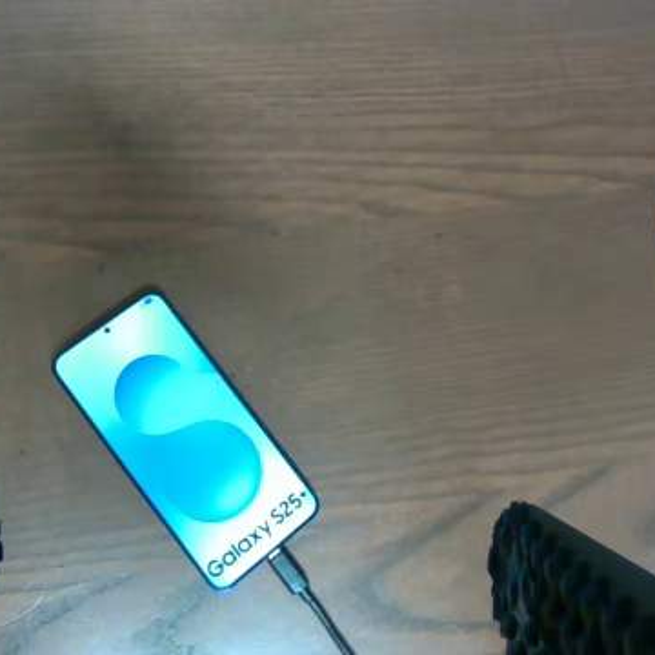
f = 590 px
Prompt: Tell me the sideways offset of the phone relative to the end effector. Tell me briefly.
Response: Should be 0.6 inches to the left.

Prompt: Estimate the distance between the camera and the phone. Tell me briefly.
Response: Roughly 12.6 inches.

